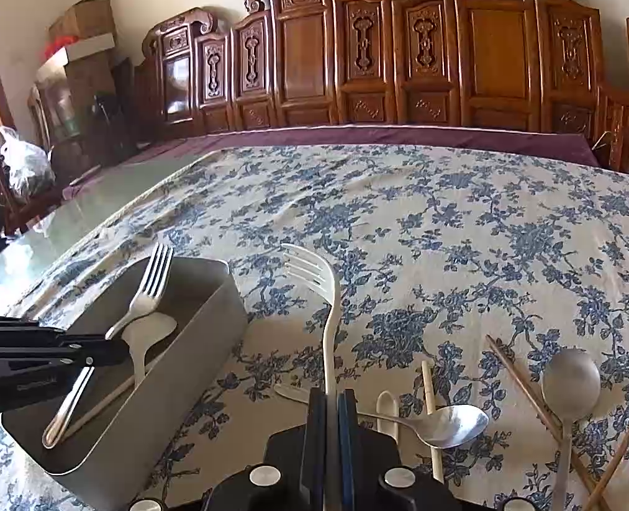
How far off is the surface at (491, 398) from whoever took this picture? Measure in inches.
8.4 in.

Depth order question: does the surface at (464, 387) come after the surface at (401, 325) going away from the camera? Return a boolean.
False

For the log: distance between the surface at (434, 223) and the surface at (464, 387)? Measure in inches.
8.7 in.

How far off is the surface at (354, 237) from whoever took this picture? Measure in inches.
16.0 in.

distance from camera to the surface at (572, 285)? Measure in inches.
11.2 in.

